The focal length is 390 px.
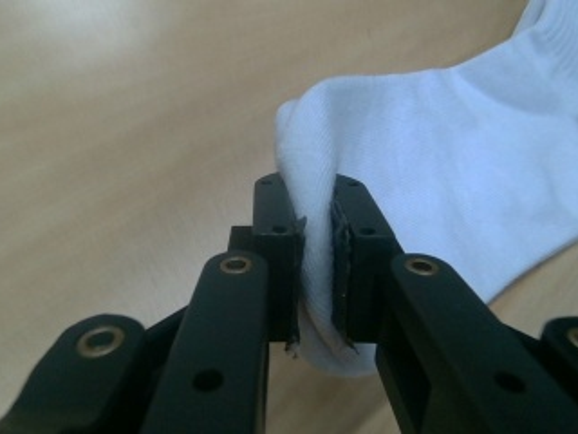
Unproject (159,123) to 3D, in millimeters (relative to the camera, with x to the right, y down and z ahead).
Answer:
(-53, -38, 159)

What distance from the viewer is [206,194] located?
14.8 centimetres

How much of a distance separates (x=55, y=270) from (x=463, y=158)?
0.156 m

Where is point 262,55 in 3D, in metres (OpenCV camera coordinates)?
(-0.012, -0.074, 0.178)

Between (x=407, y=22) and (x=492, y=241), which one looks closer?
(x=492, y=241)

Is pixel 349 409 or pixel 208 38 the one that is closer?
pixel 349 409

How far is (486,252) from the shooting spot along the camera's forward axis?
0.437 ft

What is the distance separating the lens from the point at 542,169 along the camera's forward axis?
158 mm

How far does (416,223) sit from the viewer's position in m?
0.135

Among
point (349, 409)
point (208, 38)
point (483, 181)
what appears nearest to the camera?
point (349, 409)

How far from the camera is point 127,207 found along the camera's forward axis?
0.143 meters

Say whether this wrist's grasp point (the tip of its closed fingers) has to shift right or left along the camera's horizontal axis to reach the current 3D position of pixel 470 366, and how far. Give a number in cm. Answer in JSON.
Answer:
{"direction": "right", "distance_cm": 1.8}

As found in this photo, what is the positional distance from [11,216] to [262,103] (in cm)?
10.5

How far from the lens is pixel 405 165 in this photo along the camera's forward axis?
5.80 inches

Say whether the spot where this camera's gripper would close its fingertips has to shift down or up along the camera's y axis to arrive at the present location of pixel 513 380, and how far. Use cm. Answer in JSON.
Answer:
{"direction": "down", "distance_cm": 2.0}

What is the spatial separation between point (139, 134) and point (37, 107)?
44 mm

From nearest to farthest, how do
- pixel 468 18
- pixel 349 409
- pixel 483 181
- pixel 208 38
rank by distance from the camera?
1. pixel 349 409
2. pixel 483 181
3. pixel 208 38
4. pixel 468 18

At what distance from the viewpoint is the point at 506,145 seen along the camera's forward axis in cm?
16.3

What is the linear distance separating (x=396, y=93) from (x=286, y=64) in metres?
0.051

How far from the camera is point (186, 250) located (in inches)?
5.44

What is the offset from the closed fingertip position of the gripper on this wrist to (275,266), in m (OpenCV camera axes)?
(-0.010, 0.008, -0.032)

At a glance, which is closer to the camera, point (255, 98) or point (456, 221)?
point (456, 221)

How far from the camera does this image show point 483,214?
0.141 m

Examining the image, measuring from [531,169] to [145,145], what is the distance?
0.154m

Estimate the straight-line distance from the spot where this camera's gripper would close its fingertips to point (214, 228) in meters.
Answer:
0.046

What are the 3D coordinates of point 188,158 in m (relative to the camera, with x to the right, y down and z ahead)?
(-0.040, -0.023, 0.154)

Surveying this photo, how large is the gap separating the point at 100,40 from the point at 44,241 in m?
0.096
